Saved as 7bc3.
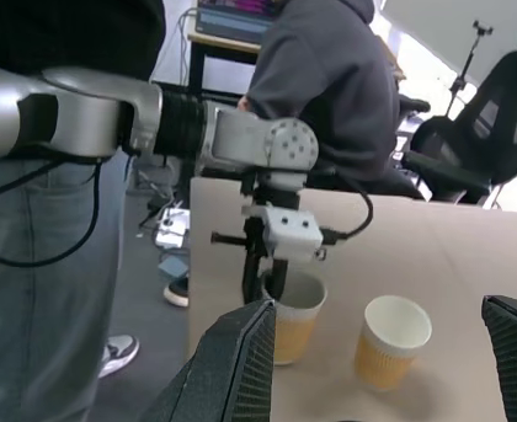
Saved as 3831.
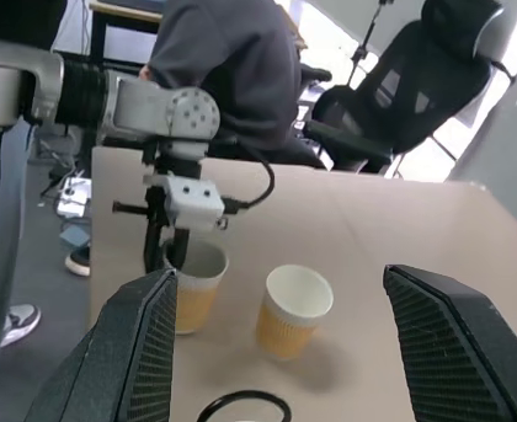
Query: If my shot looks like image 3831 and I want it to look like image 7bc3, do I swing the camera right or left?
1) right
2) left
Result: 2
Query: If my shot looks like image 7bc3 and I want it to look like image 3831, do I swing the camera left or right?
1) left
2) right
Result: 2
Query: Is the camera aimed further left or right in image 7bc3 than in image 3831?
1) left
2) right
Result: 1
